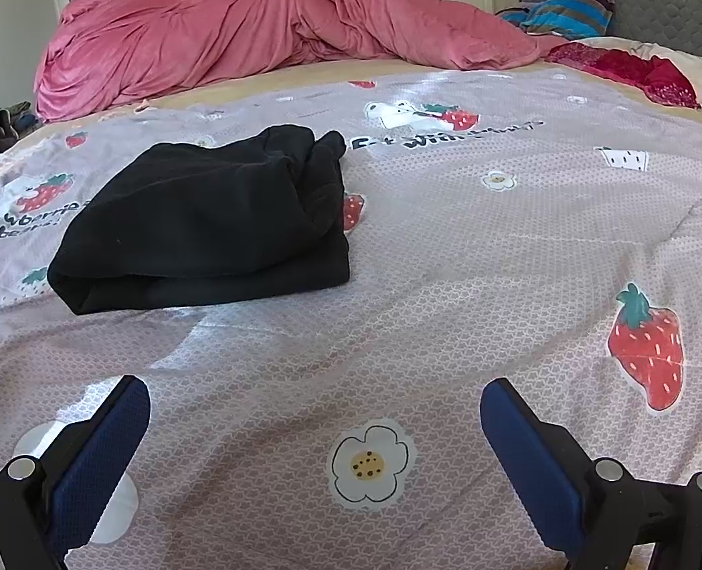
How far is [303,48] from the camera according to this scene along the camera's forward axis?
1.163m

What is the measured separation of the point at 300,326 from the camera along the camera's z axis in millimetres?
216

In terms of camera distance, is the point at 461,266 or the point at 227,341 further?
the point at 461,266

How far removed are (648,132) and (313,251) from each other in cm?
51.2

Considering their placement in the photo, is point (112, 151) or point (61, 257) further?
point (112, 151)

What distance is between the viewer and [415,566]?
119 millimetres

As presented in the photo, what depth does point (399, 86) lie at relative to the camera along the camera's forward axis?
66.8 centimetres

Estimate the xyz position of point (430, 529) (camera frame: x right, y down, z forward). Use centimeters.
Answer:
(3.1, 8.9, 12.9)

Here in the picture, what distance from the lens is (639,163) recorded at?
0.328 m

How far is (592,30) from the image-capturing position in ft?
3.433

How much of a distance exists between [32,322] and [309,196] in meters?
0.225

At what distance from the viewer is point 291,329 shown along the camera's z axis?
216 mm

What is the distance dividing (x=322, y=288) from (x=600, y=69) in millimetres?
1098

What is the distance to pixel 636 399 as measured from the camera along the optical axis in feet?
0.483

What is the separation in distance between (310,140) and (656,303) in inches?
11.51

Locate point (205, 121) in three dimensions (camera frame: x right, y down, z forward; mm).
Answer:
(-240, -274, 619)

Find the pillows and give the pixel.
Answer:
(646, 70)

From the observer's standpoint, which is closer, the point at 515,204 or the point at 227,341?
the point at 227,341
